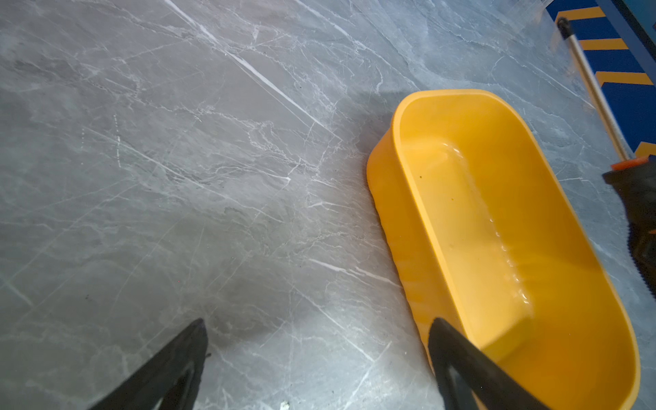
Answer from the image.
Query: is the spot at pixel (121, 255) closer than 7 cm to the camera
Result: nope
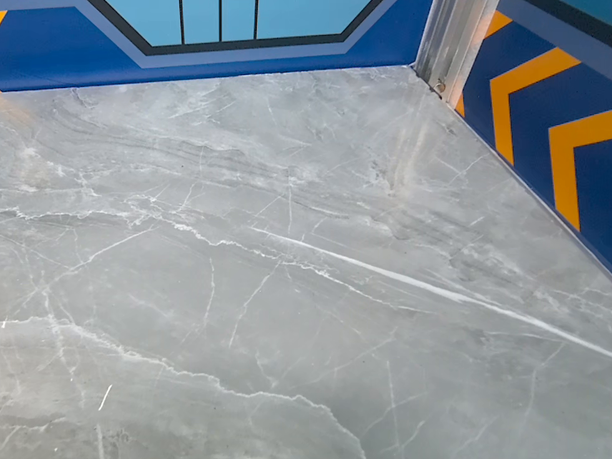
Query: is the spot at pixel (444, 435) closer than 8 cm to the camera
Result: nope
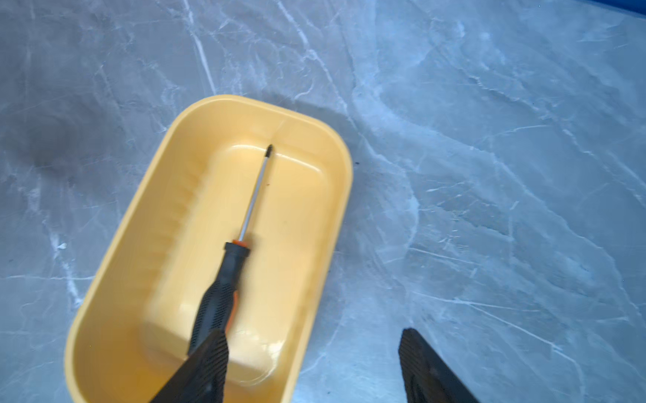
Query: is the spot at pixel (162, 244) closer than 50 cm to the camera
Result: yep
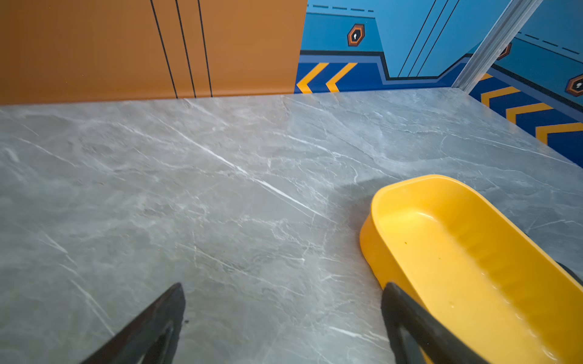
Query: is the spot at pixel (257, 304) closer than 51 cm to the camera
Result: yep
